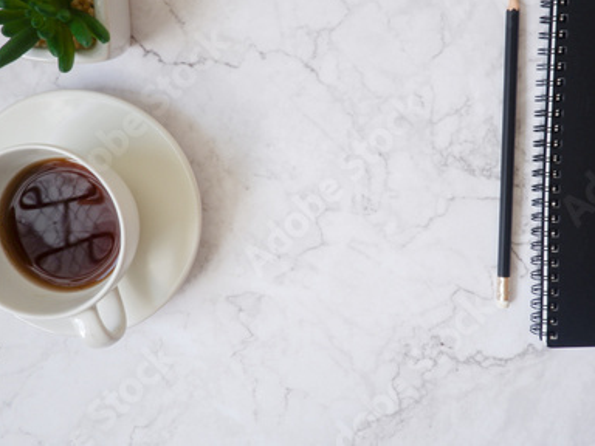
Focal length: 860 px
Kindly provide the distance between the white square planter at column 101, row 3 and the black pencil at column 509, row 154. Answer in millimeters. 239 mm
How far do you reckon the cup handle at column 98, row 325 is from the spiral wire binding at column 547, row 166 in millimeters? 262 mm
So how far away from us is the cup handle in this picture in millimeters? 444 mm
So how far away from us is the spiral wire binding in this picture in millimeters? 495 mm
